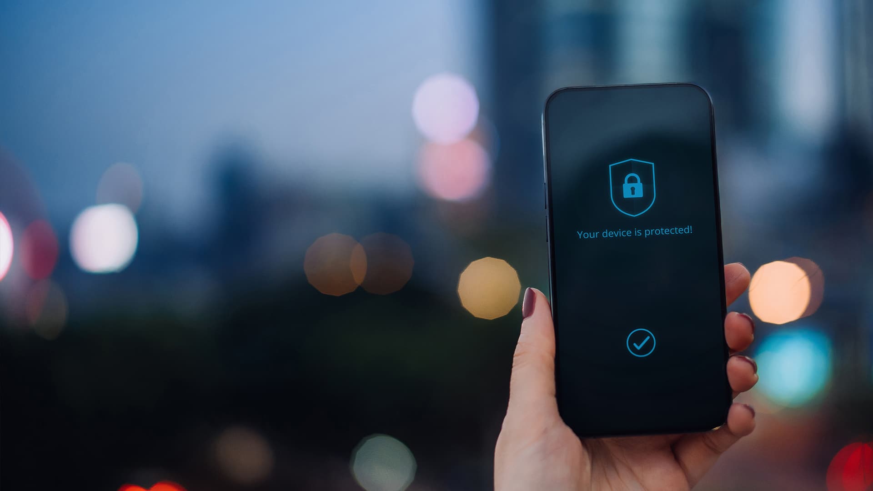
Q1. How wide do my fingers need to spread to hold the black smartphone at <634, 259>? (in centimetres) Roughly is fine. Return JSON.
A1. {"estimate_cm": 7}

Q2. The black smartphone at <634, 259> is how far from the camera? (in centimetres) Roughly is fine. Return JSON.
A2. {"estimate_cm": 25}

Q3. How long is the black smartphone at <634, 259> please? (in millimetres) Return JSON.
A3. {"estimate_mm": 152}

